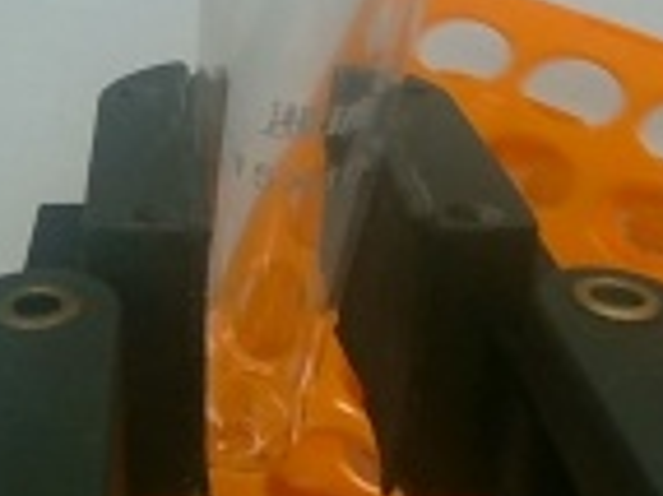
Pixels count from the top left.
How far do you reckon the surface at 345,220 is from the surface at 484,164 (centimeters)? 1.3 cm
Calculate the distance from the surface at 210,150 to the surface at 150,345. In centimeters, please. 1.7 cm
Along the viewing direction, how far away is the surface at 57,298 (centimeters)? 7.6 cm
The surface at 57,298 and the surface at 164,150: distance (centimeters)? 1.9 cm
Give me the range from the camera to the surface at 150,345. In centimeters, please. 8.2 cm
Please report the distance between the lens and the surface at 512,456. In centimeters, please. 8.6 cm
